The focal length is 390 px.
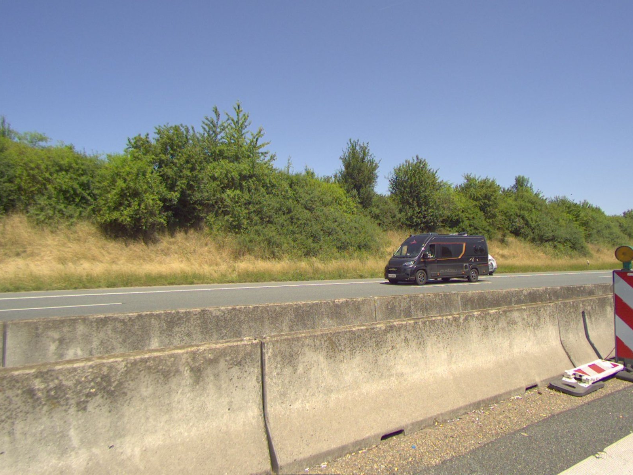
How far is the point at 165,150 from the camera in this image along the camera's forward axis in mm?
26778

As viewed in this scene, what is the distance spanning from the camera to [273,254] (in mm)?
26395

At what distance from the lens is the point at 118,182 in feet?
73.9

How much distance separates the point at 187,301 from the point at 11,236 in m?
15.1

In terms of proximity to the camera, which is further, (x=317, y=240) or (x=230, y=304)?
(x=317, y=240)

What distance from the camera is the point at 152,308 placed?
9.79 meters

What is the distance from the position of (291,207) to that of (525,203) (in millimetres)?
34594

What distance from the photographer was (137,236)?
79.0ft

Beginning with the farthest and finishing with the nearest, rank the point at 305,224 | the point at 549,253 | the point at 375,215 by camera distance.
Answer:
the point at 549,253 → the point at 375,215 → the point at 305,224

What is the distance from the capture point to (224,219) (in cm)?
2674

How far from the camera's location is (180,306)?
1017 centimetres

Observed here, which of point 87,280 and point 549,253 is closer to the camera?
point 87,280

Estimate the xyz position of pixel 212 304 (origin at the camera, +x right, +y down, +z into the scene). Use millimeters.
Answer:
(-2848, 1749, 10628)

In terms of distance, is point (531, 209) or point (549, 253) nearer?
point (549, 253)

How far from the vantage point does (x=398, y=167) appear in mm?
40071

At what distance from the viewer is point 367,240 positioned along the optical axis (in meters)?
30.9

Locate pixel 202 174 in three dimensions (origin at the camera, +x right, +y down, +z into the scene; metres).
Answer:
(-7.99, -4.22, 27.37)

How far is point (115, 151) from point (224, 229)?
8.27 meters

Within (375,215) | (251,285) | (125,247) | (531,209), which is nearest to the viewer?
(251,285)

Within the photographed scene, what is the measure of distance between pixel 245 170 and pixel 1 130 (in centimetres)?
1596

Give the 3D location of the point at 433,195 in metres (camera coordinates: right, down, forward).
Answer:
(11.95, -4.11, 39.93)

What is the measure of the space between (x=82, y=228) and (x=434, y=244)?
2036 centimetres

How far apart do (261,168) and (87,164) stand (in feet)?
36.3
